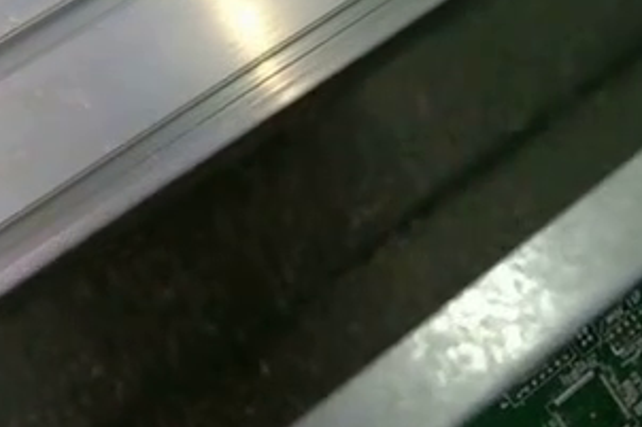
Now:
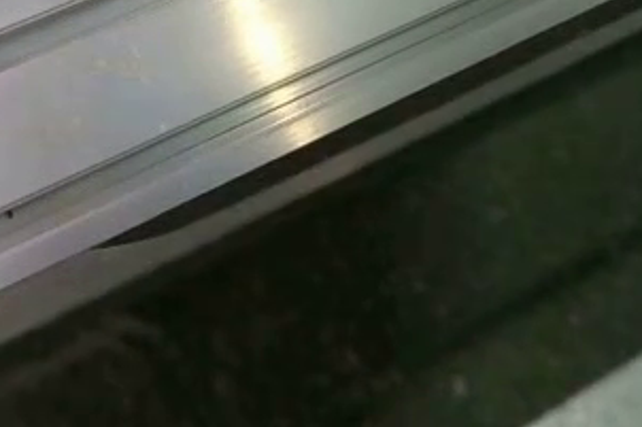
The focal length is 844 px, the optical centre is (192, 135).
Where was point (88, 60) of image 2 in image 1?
[27, 92]
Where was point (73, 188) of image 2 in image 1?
[31, 217]
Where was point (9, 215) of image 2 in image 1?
out of view
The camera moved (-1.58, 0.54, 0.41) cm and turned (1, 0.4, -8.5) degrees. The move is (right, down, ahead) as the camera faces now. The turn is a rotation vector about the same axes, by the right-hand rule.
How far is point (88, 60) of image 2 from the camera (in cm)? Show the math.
Same point in image 1: (27, 92)
Lens distortion: small
With the camera's turn undone = (27, 92) rotated by (-1, -0.4, 8.5) degrees = (28, 82)
Shift in x = 28 − 88 = -60 px
Pixels from centre = 28 − 192 = -164 px
Depth = (focal length × move right − pixels from centre × move ahead) ÷ shift = (844 × (-1.58) − (-164) × 0.41) ÷ (-60) = (-1333.52 − (-67.24)) ÷ (-60) = -1266.28 ÷ (-60) = 21.1 cm
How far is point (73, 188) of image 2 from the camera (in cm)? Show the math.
Same point in image 1: (31, 217)
Lens distortion: small
With the camera's turn undone = (31, 217) rotated by (-1, -0.4, 8.5) degrees = (13, 207)
Shift in x = 13 − 73 = -60 px
Pixels from centre = 13 − 192 = -179 px
Depth = (focal length × move right − pixels from centre × move ahead) ÷ shift = (844 × (-1.58) − (-179) × 0.41) ÷ (-60) = (-1333.52 − (-73.39)) ÷ (-60) = -1260.13 ÷ (-60) = 21.0 cm
